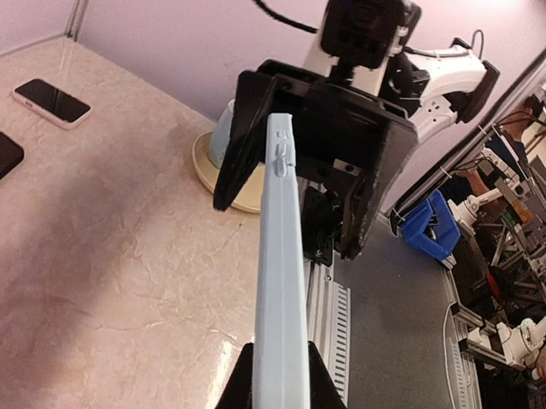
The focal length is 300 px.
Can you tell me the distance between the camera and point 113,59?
25.67 inches

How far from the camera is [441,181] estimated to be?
688 mm

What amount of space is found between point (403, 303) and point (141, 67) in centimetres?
83.2

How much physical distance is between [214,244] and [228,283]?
6.2cm

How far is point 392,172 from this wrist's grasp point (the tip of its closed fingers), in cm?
9.9

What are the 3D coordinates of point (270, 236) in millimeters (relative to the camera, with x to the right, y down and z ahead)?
(-1, 9, 84)

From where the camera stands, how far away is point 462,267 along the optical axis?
2.889 meters

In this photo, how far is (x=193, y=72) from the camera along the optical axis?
65.6cm

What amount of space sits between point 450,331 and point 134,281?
0.699 meters

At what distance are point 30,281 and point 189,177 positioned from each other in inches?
11.74

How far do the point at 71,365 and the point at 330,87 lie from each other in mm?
323

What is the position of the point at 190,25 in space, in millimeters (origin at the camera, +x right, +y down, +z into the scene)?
(-190, -408, 587)

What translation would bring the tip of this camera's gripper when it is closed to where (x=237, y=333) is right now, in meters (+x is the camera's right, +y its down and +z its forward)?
(-0.046, 0.107, 0.252)

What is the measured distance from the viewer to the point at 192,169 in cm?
49.8

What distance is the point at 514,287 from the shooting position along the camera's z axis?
84.84 inches

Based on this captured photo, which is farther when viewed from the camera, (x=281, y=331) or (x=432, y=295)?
(x=432, y=295)

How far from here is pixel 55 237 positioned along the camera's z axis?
28.7cm

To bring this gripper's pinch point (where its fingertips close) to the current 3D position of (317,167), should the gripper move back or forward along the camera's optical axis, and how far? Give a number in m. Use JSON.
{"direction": "forward", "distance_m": 0.103}

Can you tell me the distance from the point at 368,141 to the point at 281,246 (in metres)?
0.119

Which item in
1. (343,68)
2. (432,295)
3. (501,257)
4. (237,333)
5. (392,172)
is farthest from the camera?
(501,257)

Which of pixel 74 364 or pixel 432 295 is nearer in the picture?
pixel 74 364

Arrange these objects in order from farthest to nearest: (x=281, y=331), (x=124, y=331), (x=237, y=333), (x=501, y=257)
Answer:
(x=501, y=257), (x=237, y=333), (x=124, y=331), (x=281, y=331)

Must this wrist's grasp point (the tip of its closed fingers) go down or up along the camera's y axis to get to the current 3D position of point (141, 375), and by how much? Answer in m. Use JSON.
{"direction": "down", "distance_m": 0.121}

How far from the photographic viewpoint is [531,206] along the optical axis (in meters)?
2.796

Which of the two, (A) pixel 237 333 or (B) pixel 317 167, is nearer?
(B) pixel 317 167

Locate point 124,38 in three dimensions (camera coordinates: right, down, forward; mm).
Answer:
(-379, -421, 617)

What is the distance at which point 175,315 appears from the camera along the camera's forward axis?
31.8 centimetres
